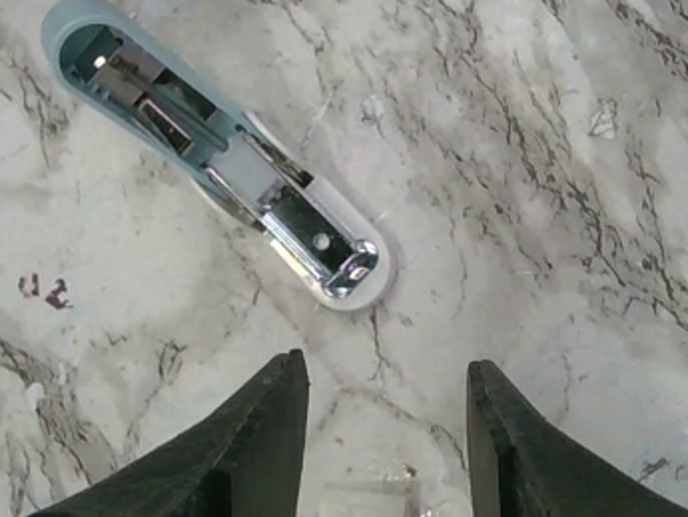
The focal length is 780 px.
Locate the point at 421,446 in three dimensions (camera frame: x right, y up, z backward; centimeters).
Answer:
(2.3, -5.6, -23.0)

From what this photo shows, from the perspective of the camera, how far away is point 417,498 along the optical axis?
0.23 m

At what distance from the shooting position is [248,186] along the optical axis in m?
0.23

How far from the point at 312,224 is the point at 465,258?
0.05 m

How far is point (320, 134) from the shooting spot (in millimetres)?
245

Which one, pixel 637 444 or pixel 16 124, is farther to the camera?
pixel 16 124

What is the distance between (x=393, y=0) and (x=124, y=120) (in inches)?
3.54

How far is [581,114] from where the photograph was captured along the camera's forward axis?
0.729 ft

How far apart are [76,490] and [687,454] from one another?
7.56 inches

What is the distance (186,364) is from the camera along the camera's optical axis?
0.25 m

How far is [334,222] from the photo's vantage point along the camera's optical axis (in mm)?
230

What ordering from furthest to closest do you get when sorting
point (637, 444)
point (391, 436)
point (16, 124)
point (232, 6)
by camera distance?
point (16, 124) → point (232, 6) → point (391, 436) → point (637, 444)

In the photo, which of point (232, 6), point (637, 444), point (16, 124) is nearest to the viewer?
point (637, 444)

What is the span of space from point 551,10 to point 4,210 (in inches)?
7.54

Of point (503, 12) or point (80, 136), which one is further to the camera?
point (80, 136)

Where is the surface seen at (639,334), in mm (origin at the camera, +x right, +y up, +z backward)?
(83, -21, -214)

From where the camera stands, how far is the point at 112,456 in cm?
26.0

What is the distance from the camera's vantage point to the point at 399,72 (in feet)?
0.78

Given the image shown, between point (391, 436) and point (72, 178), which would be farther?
point (72, 178)

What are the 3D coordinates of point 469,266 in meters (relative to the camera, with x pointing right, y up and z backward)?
(0.037, -0.002, -0.229)

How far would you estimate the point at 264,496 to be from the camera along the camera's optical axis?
113mm

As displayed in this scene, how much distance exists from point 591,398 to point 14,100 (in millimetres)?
214

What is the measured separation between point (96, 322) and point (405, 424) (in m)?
0.11
